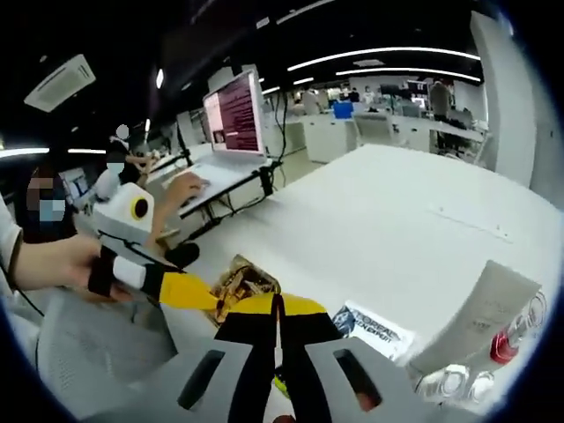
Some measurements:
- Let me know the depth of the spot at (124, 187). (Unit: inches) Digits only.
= 6.2
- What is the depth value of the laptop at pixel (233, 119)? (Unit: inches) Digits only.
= 18.9
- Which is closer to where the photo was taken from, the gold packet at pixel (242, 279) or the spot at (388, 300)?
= gold packet at pixel (242, 279)
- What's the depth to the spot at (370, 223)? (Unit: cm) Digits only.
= 38.4
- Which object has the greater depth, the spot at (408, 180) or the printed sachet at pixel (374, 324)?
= spot at (408, 180)
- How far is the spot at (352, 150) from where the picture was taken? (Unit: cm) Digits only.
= 230.2
